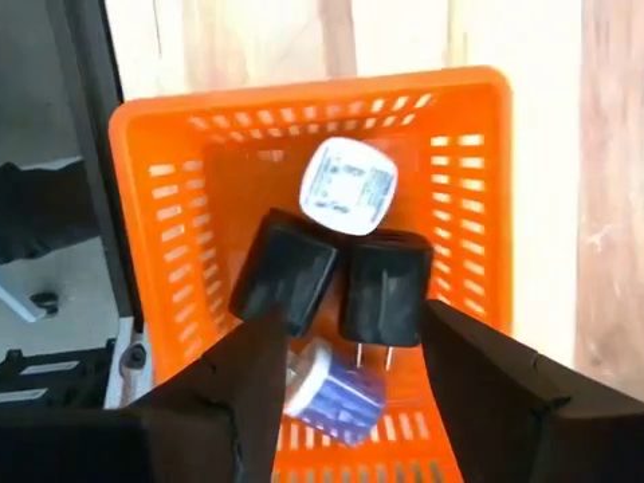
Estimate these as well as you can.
Tell me if the spot at pixel (218,349) is beyond 50 mm from the camera.
A) Yes
B) No

A

how far is it the spot at pixel (218,349) to the spot at pixel (537,97)
A) 167 mm
B) 109 mm

A

What distance is the spot at pixel (537,97) from the camera at?
A) 98 mm
B) 54 mm
C) 178 mm
D) 29 mm

C

What's the depth of the spot at pixel (521,116) in this frame?
A) 180 mm
B) 53 mm
C) 98 mm
D) 29 mm

A

If I drew a straight line from the spot at pixel (538,195) to the spot at pixel (589,207), how long would it be?
A) 8 mm
B) 13 mm
C) 23 mm

C

Need depth of the spot at pixel (383,431) from the camera.
A) 192 mm
B) 107 mm

A

